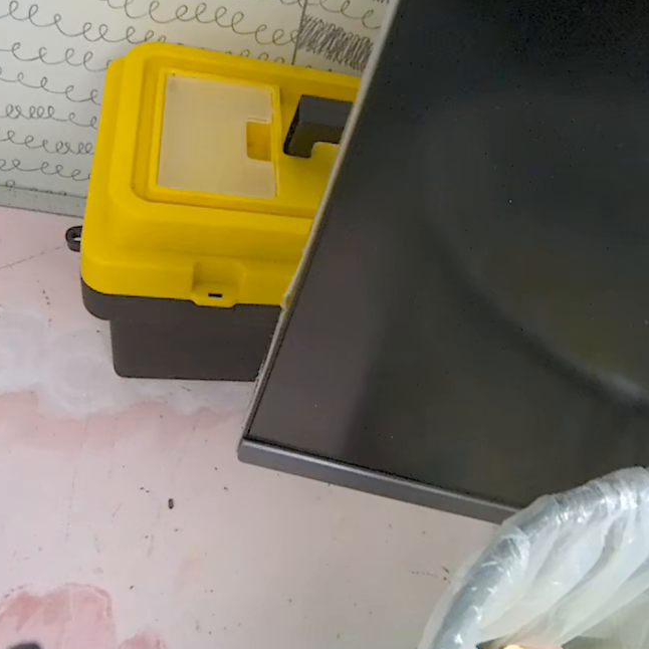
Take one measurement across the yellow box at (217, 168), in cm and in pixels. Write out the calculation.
Real size ≈ 16.1 cm
Opposite edges: (194, 302), (236, 58)
Size in pixels = √((236 − 194)² + (302 − 58)²) = 248 px
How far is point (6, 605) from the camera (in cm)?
40.6
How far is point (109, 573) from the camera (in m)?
0.431
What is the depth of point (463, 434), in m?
0.273
